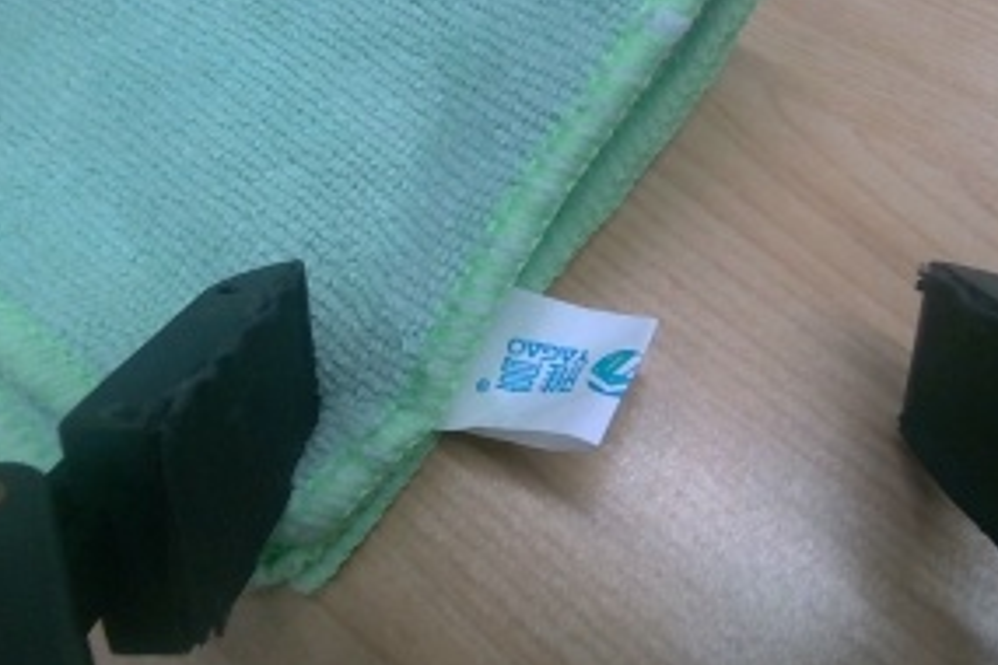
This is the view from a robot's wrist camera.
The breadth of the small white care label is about 18 mm.
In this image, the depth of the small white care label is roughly 90 mm.
